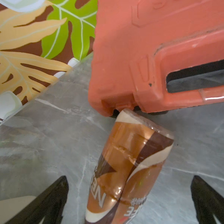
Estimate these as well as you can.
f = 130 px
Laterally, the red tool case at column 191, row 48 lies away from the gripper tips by 59 mm right.
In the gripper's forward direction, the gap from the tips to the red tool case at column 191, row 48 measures 63 mm.
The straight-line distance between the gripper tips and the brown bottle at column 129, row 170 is 9 mm.
